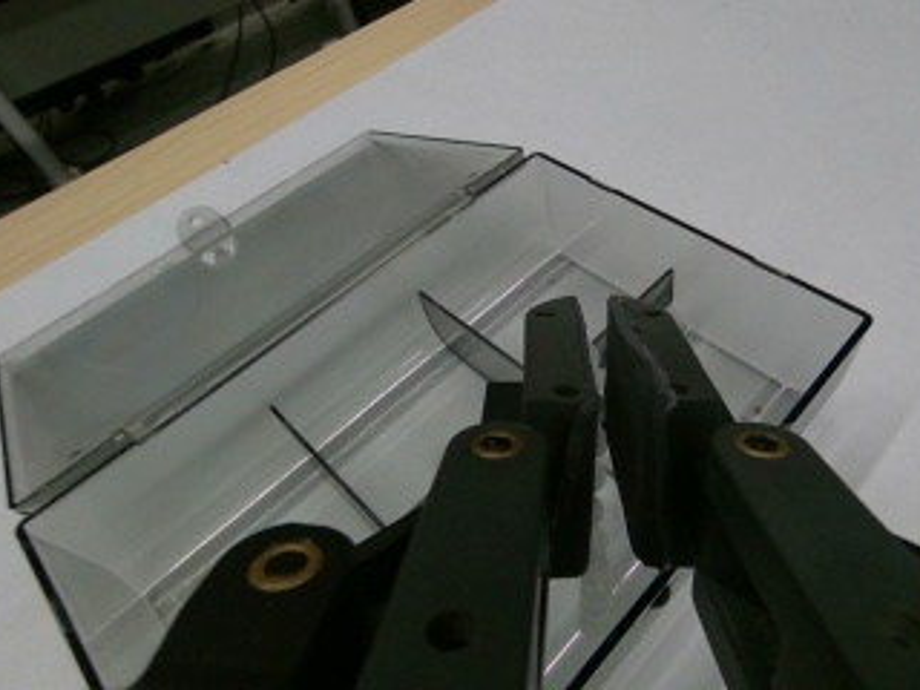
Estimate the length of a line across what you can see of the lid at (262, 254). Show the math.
Actual span ~ 18.6 cm
Opposite edges: (3, 444), (421, 139)
Apparent span = sqrt((421 - 3)**2 + (444 - 139)**2) = 517 px
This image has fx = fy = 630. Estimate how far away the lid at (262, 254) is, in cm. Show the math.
Distance from the camera = focal length * actual span / apparent span = 630 * 18.6 / 517 = 22.7 cm
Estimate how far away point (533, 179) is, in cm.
22.1
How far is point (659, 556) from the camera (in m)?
0.086
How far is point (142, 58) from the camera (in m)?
1.692
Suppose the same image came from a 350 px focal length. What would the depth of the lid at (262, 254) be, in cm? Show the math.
Distance from the camera = focal length * actual span / apparent span = 350 * 18.6 / 517 = 12.6 cm
